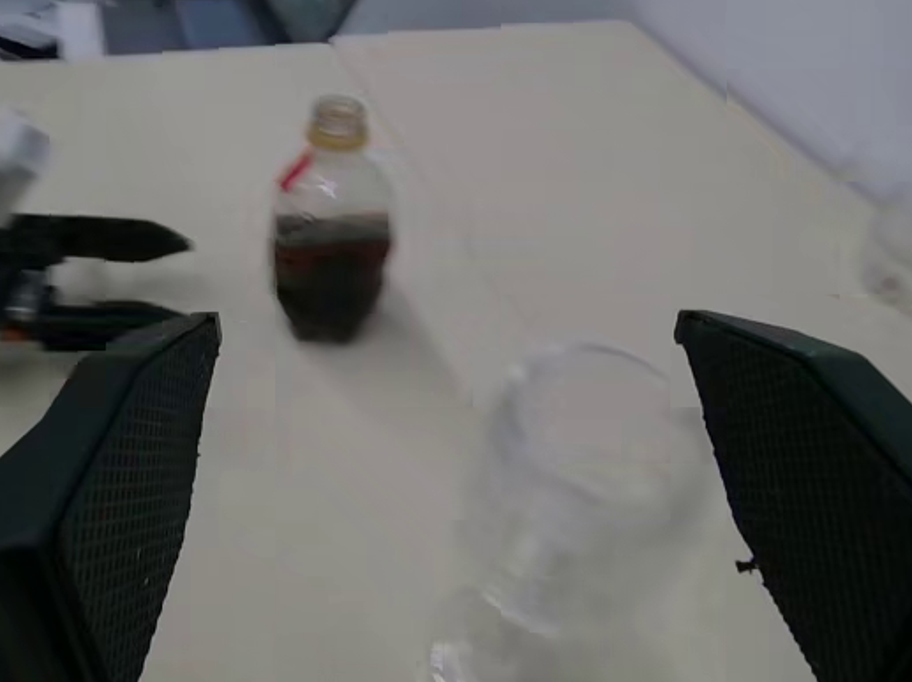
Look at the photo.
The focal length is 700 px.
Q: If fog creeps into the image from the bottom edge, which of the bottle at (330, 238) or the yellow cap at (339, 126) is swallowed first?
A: The bottle.
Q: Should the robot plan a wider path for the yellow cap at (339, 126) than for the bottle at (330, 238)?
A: No.
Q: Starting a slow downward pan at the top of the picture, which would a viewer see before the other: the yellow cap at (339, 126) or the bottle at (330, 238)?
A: The yellow cap.
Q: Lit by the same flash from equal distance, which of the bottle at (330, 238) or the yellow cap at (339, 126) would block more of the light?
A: The bottle.
